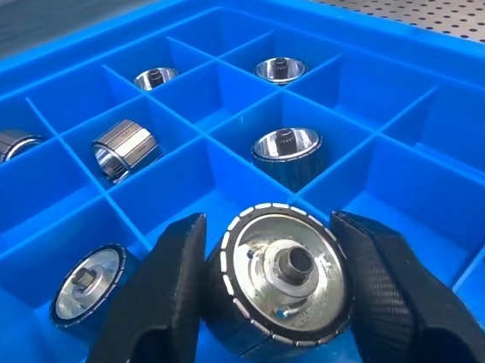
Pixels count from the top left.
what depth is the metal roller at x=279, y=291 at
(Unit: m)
0.078 m
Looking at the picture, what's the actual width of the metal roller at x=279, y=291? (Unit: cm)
3.7 cm
